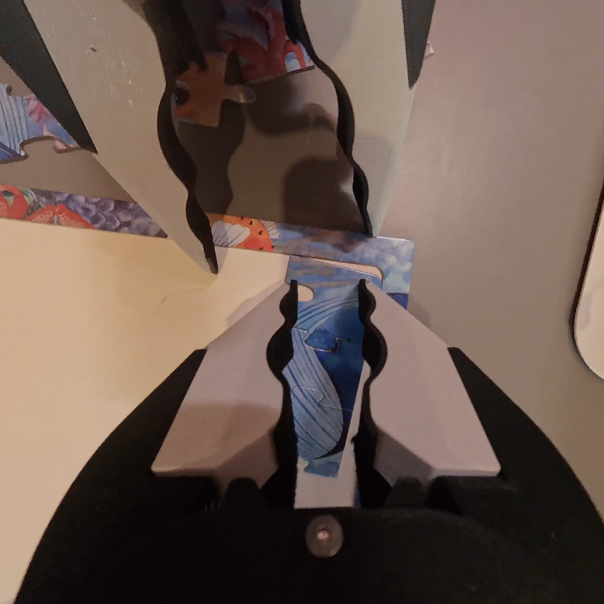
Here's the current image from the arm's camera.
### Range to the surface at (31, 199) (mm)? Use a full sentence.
The surface at (31, 199) appears at a camera distance of 164 millimeters.

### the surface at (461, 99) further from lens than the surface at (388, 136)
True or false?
true

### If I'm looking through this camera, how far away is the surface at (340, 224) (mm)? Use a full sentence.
The surface at (340, 224) lies at roughly 157 millimeters from the camera.

